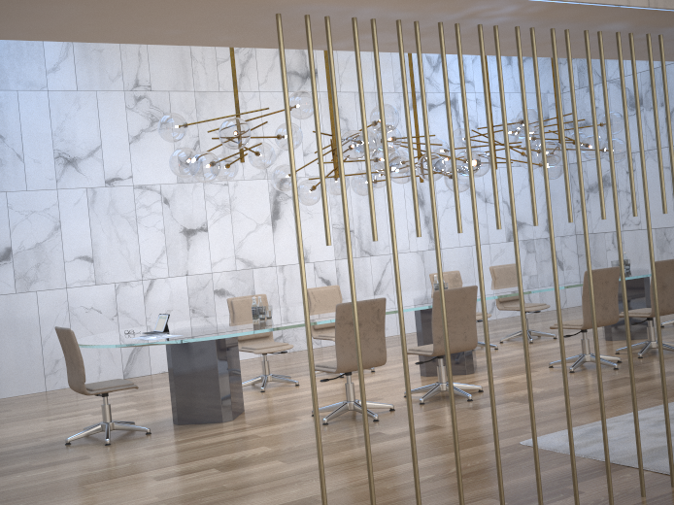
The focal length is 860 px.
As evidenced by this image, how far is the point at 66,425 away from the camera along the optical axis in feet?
26.4

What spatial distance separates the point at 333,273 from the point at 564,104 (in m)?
5.63

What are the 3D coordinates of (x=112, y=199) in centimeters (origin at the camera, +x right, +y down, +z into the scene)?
(-292, -69, 1102)

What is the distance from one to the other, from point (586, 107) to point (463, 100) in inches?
458

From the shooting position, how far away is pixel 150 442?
6.99 m

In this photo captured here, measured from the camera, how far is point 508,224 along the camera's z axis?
47.9 ft

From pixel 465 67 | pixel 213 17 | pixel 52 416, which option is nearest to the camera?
pixel 213 17

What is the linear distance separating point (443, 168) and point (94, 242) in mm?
4793

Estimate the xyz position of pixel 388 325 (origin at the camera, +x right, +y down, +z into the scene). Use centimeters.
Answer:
(79, 112, 1324)

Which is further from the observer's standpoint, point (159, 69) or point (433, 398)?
point (159, 69)

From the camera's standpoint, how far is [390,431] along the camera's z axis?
666 cm

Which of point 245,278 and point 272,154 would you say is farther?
point 245,278

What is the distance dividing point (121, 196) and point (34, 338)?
2122mm

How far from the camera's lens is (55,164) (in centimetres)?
1065

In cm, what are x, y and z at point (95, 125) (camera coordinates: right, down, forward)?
(-311, -164, 1095)

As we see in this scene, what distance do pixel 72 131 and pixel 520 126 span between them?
5522 mm

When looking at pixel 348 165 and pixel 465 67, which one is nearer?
pixel 348 165

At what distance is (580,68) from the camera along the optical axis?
15.0 meters

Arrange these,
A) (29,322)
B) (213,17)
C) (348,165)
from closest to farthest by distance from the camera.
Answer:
(213,17) < (29,322) < (348,165)

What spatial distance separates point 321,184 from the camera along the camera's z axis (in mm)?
3662

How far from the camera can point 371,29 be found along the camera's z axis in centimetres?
384

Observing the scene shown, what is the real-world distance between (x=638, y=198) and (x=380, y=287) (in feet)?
15.0

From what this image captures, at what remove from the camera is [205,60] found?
11805mm
